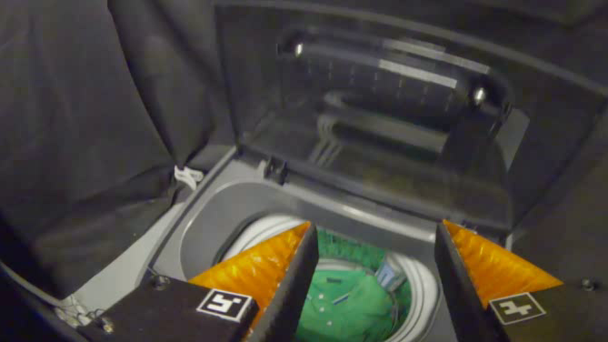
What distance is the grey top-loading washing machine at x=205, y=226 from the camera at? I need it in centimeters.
37.7 cm
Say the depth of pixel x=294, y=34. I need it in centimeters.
21.7 cm
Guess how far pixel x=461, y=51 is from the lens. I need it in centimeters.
16.4 cm
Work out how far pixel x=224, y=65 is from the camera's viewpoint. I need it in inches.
11.3 in
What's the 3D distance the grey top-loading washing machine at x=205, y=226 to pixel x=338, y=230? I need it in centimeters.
17.7 cm
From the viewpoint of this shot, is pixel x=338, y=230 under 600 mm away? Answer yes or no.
Yes
